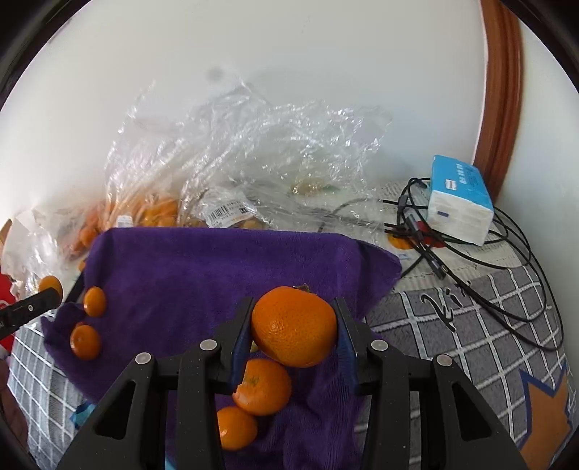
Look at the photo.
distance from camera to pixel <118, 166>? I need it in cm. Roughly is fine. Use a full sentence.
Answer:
The estimated depth of pixel <118, 166> from the camera is 26 cm.
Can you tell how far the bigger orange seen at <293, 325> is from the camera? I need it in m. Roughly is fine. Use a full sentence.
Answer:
In this image, the depth of the bigger orange seen at <293, 325> is roughly 0.09 m.
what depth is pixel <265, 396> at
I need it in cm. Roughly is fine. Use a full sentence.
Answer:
The estimated depth of pixel <265, 396> from the camera is 11 cm.
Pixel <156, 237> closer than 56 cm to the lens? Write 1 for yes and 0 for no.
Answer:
1
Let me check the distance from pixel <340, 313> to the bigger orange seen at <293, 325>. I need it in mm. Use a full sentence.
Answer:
Between pixel <340, 313> and the bigger orange seen at <293, 325>, the distance is 24 mm.
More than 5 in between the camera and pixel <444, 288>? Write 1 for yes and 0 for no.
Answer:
1
